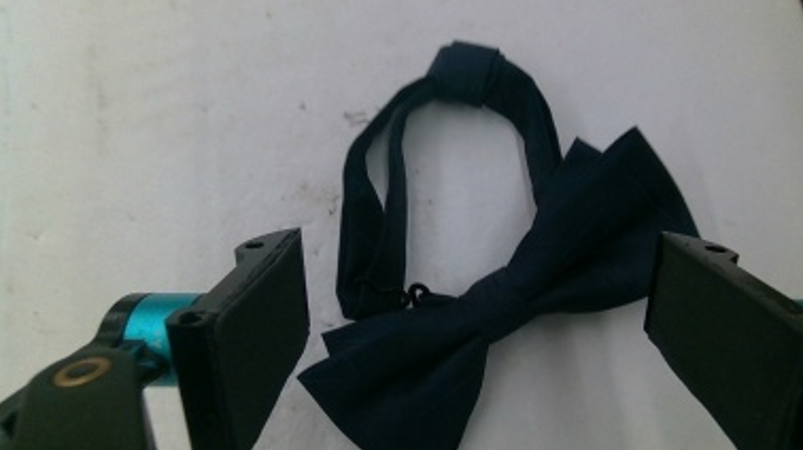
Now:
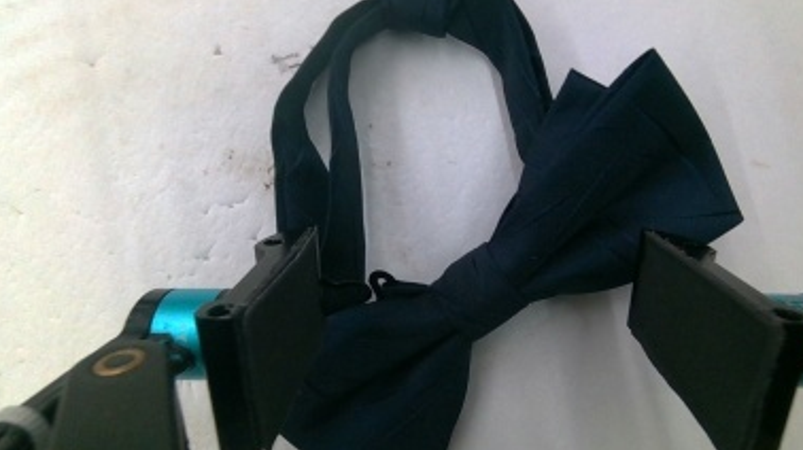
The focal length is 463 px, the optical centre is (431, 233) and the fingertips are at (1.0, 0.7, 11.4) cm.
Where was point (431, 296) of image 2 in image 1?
[458, 304]
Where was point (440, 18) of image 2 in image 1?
[479, 94]
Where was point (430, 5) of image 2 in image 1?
[472, 84]
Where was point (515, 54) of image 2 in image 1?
[535, 124]
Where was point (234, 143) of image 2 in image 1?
[308, 177]
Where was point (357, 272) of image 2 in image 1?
[399, 283]
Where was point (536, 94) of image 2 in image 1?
[550, 155]
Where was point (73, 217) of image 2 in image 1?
[174, 226]
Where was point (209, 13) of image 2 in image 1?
[299, 79]
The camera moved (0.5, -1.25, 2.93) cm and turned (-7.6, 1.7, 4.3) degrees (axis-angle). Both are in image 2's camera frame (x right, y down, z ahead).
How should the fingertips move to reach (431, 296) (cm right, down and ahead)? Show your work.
Same point in image 1: (458, 304)
Lens distortion: small
Without the rotation = (458, 304) rotated by (7.6, -1.7, -4.3) degrees = (447, 240)
Shift in y = 240 − 296 = -56 px
Pixels from centre = 240 − 233 = 7 px
Depth = (focal length × move down − pixels from centre × move ahead) / shift = (463 × (-1.25) − 7 × 2.93) / (-56) = (-578.75 − 20.51) / (-56) = -599.26 / (-56) = 10.7 cm
Right of the camera = (x − centre x) × depth / focal length = (431 − 431) × 10.7 / 463 = 0.0 cm
Down from the camera = (y − centre y) × depth / focal length = (296 − 233) × 10.7 / 463 = 1.5 cm
Offset = (right, down, depth) − fingertips = (0.0, 1.5, 10.7) − (1.0, 0.7, 11.4) = (-1.0, 0.8, -0.7) cm
Would the fingertips close on that exact spot? yes
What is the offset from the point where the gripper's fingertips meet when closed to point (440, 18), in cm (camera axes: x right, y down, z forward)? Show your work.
Same point in image 1: (479, 94)
Lens distortion: small
Without the rotation = (479, 94) rotated by (7.6, -1.7, -4.3) degrees = (454, 21)
Shift in x = 454 − 440 = 14 px
Pixels from centre = 454 − 431 = 23 px
Depth = (focal length × move right − pixels from centre × move ahead) / shift = (463 × 0.5 − 23 × 2.93) / 14 = (231.5 − 67.39) / 14 = 164.11 / 14 = 11.7 cm
Right of the camera = (x − centre x) × depth / focal length = (440 − 431) × 11.7 / 463 = 0.2 cm
Down from the camera = (y − centre y) × depth / focal length = (18 − 233) × 11.7 / 463 = -5.4 cm
Offset = (right, down, depth) − fingertips = (0.2, -5.4, 11.7) − (1.0, 0.7, 11.4) = (-0.8, -6.1, 0.3) cm
Would the fingertips close on that exact spot? no
